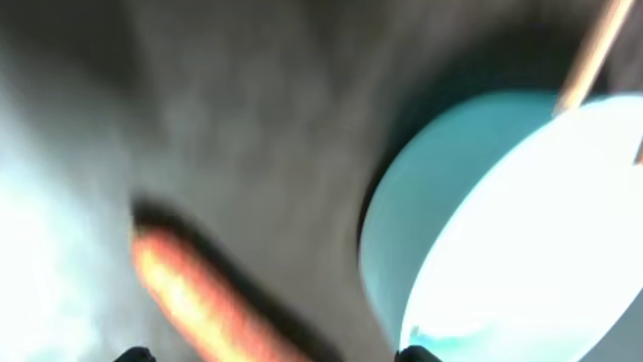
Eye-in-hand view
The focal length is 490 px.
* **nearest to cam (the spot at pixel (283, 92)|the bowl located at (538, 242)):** The spot at pixel (283, 92)
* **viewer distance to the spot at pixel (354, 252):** 19 cm
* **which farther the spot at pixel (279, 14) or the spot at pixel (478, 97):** The spot at pixel (478, 97)
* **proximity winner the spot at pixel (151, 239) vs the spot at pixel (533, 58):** The spot at pixel (151, 239)
